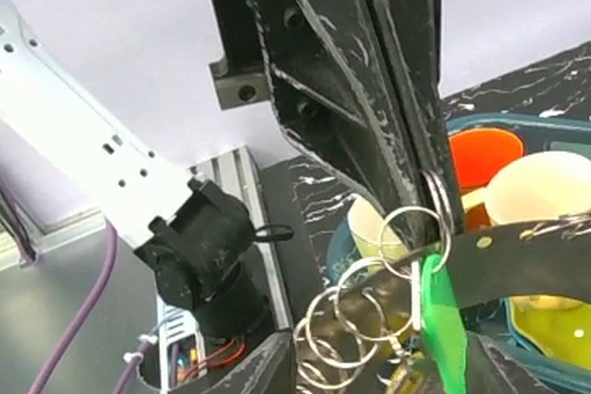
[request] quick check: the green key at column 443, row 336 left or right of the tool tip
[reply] Measured against the claw, the green key at column 443, row 336 lies right.
